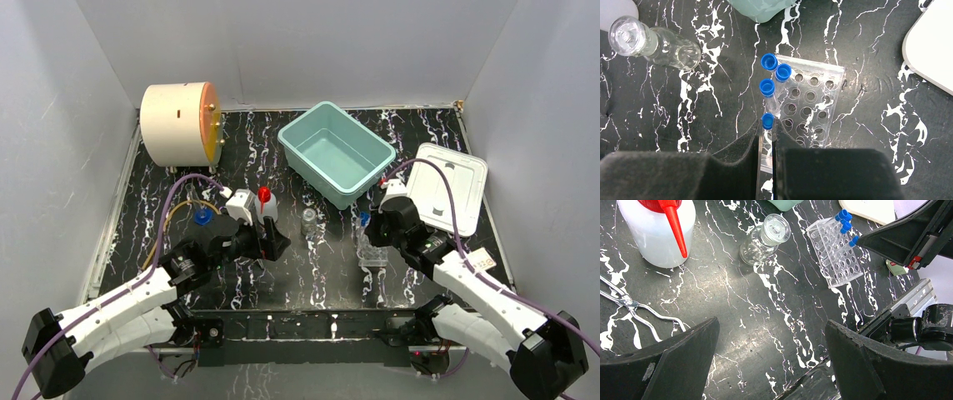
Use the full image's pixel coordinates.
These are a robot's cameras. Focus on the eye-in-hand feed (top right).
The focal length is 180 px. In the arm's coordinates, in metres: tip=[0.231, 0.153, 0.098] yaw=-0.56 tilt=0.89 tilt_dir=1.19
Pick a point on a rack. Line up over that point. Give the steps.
Rack: at (808, 100)
Spot straight below the gripper: (767, 123)
Offset right in the picture ~ 0.031 m
Offset up in the picture ~ 0.018 m
Picture right, in the arm's axes = (cos(yaw), sin(yaw)) = (cos(-0.56), sin(-0.56)) = (0.847, -0.531)
Picture up, in the arm's axes = (-sin(yaw), cos(yaw)) = (0.531, 0.847)
Move = offset right * picture right + offset up * picture up = 0.031 * (0.847, -0.531) + 0.018 * (0.531, 0.847) = (0.036, -0.001) m
New position = tip + move = (0.231, 0.153) + (0.036, -0.001) = (0.267, 0.152) m
Distance to move = sqrt(0.036**2 + (-0.001)**2) = 0.036 m
Lined up before the move (within 0.02 m)? 0.036 >= 0.02, so no
